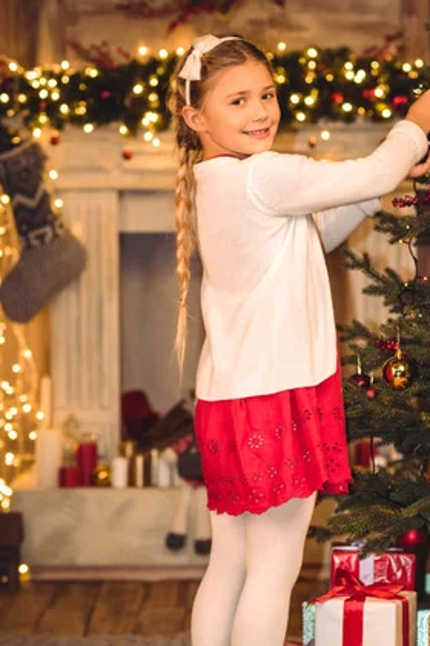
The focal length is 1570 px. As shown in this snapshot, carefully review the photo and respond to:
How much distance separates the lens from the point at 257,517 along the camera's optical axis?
10.2ft

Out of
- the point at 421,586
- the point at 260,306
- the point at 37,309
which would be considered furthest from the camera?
the point at 37,309

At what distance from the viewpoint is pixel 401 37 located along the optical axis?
19.8ft

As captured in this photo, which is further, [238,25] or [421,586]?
[238,25]

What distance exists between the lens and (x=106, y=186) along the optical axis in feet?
19.3

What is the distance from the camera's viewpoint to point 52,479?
570 centimetres

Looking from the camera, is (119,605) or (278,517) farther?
(119,605)

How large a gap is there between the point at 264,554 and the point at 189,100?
0.91 metres

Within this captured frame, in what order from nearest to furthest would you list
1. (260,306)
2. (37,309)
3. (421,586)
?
(260,306)
(421,586)
(37,309)

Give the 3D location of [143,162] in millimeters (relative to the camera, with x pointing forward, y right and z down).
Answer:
(5868, -265, -597)

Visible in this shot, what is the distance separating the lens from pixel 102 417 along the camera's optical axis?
590 cm

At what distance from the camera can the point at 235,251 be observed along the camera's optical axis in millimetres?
3058

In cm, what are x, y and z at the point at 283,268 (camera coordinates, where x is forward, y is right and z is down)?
(304, 13, -11)

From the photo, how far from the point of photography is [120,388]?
21.4 ft

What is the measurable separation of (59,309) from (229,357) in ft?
9.55

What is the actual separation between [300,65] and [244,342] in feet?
9.18

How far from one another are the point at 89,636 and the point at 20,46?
2696 millimetres

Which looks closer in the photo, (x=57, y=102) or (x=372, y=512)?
(x=372, y=512)

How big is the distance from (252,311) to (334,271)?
3.50 metres

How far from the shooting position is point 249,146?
3.07 m

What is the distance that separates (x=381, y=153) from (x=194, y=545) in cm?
282

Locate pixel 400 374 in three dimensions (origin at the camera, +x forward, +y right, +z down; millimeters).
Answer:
(3283, 388, 108)

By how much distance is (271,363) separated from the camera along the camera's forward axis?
301 centimetres
